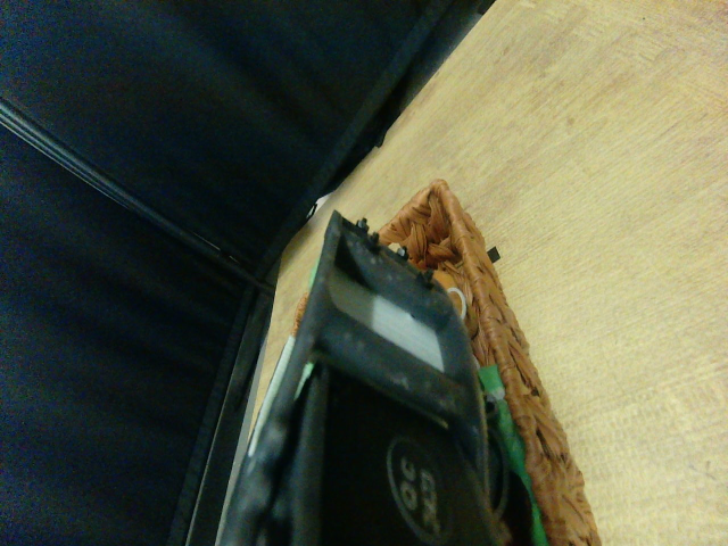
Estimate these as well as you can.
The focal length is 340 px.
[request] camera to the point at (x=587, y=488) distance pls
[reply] About 15.7 cm.
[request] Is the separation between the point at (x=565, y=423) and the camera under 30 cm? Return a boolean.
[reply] True
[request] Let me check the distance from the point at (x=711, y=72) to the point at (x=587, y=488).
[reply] About 21.9 cm.
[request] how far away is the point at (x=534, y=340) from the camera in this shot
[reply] About 20.0 cm.
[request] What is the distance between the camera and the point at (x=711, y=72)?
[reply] About 17.4 cm.
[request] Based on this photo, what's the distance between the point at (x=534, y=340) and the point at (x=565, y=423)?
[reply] About 4.3 cm.
